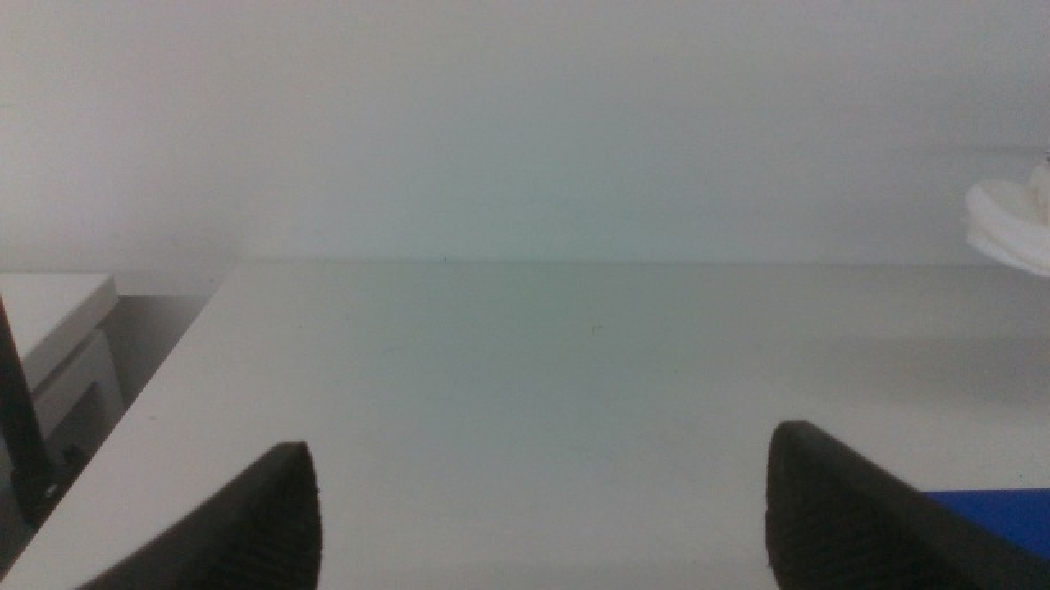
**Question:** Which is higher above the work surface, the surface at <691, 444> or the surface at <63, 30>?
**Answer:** surface at <63, 30>

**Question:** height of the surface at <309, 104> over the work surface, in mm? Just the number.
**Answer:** 139

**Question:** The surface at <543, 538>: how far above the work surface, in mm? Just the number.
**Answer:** 0

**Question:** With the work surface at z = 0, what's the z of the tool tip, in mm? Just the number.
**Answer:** 181

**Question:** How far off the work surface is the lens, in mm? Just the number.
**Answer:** 259

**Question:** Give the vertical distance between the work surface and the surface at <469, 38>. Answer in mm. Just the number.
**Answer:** 190

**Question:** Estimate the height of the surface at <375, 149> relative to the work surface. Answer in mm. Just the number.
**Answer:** 103

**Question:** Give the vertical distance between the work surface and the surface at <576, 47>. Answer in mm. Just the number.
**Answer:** 185

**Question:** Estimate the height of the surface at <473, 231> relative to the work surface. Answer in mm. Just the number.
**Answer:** 33

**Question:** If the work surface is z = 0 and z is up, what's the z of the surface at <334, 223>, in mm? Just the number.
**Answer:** 39

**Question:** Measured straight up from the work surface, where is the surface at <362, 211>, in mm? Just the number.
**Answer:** 50

